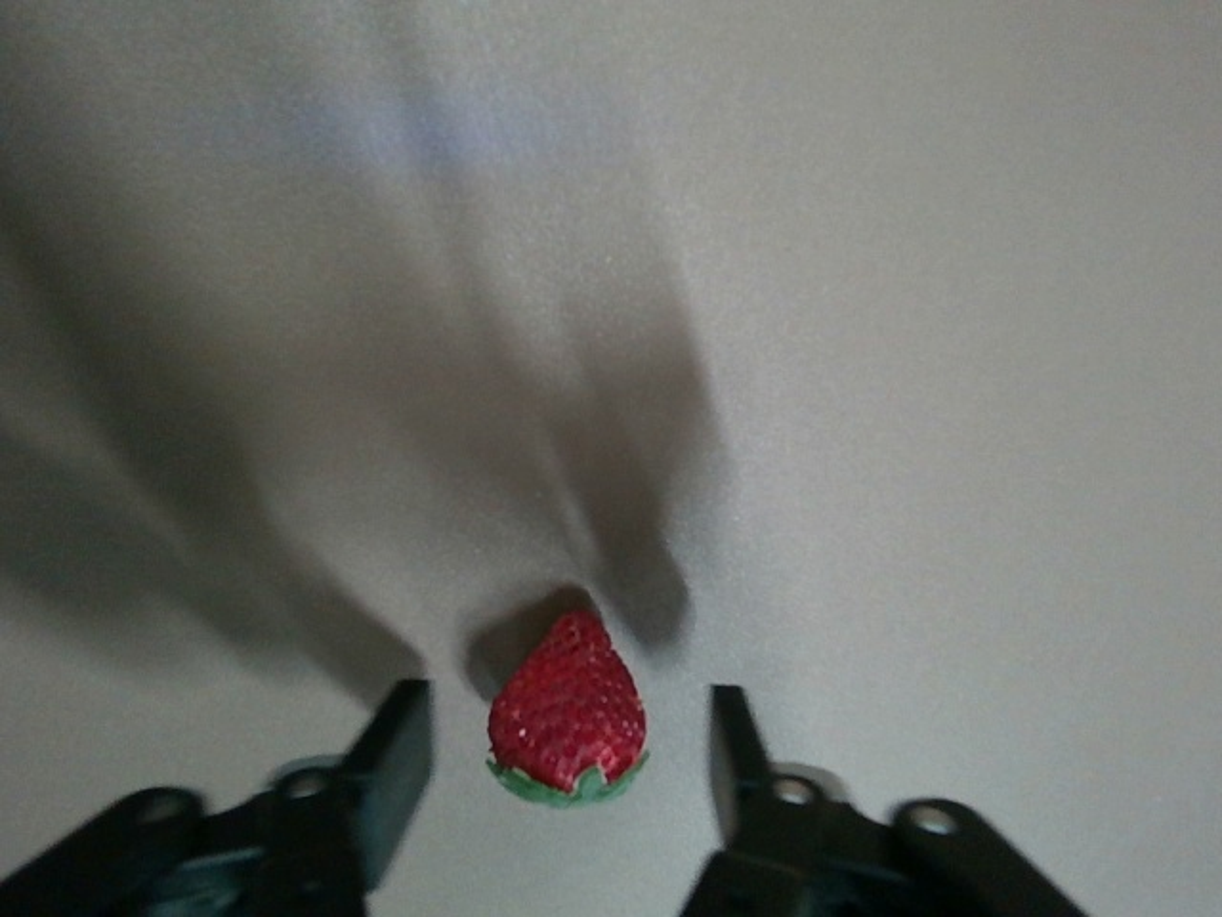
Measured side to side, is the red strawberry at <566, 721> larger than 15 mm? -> Yes
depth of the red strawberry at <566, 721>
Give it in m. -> 0.136 m
